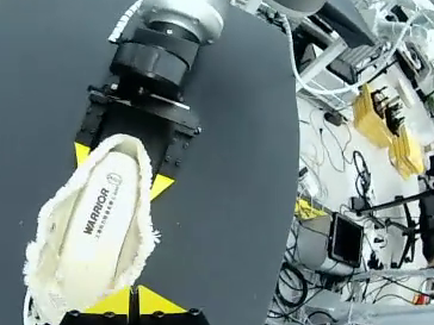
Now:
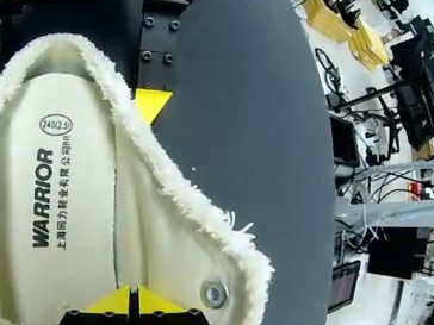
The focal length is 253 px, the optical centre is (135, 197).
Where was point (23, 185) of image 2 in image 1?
[89, 202]
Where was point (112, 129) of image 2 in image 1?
[138, 191]
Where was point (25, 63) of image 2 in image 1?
[110, 145]
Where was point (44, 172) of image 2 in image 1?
[102, 199]
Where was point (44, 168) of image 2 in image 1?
[102, 197]
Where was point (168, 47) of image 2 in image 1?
[179, 156]
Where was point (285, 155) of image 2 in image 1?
[241, 230]
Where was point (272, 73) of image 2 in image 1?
[252, 176]
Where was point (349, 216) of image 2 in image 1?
[337, 311]
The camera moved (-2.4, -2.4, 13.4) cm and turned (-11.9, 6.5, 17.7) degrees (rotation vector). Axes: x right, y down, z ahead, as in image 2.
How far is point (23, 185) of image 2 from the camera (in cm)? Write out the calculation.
Same point in image 1: (89, 202)
Lens distortion: too large to triangulate
Depth by eye ≈ 11.8 cm
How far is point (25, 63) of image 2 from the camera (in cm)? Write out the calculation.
Same point in image 1: (110, 145)
Lens distortion: too large to triangulate
Depth by eye ≈ 10.3 cm
